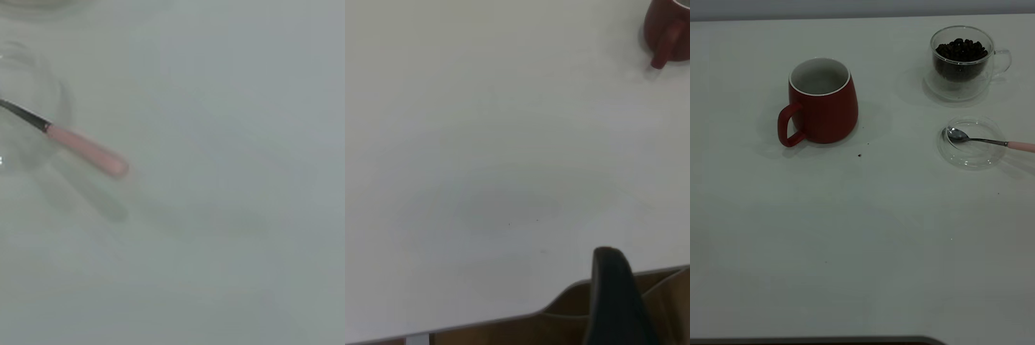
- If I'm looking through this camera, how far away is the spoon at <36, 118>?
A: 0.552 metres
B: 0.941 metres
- A
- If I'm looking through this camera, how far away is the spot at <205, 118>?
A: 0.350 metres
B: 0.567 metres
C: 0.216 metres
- B
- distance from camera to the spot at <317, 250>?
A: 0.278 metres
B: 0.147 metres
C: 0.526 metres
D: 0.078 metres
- C
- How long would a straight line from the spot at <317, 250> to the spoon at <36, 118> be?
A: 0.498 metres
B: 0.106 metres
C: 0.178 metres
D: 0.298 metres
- C
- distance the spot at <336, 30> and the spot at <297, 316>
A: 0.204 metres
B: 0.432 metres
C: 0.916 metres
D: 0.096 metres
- A
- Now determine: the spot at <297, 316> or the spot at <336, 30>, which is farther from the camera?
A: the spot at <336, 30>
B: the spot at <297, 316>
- A
